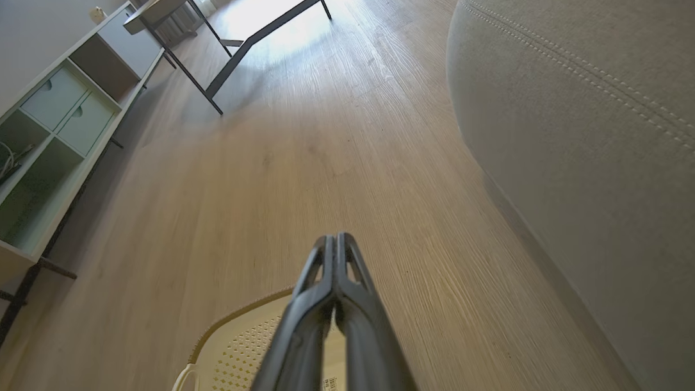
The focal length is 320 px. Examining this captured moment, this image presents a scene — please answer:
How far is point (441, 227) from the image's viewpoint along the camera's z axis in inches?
23.31

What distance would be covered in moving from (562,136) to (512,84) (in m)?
0.076

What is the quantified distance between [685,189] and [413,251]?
43.2 cm

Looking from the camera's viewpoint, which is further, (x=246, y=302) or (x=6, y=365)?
(x=6, y=365)

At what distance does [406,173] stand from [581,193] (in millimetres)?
452

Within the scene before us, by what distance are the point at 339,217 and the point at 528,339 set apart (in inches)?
16.26

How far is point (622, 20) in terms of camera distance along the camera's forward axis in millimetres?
221

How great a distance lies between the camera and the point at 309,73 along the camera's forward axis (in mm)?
1245

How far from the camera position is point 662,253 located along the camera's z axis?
0.201m

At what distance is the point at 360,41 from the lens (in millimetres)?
1214

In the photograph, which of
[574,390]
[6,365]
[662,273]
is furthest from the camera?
[6,365]

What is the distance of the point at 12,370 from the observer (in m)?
0.961

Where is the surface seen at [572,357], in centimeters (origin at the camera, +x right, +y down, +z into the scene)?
(28.4, 20.4, 40.3)

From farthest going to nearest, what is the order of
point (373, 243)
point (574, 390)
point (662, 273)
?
point (373, 243) → point (574, 390) → point (662, 273)

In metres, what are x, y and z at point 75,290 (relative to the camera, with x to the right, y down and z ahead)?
(-0.979, 0.342, 1.067)

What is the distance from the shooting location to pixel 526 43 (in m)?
0.284

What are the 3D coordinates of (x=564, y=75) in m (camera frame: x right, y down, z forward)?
(0.168, -0.093, 0.246)

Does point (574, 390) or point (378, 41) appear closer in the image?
point (574, 390)

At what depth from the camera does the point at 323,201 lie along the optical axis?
772 mm

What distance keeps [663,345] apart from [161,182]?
144.0 centimetres

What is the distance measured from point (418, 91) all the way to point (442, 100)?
0.090 meters

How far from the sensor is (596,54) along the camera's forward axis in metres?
0.226

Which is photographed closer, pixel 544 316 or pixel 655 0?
pixel 655 0
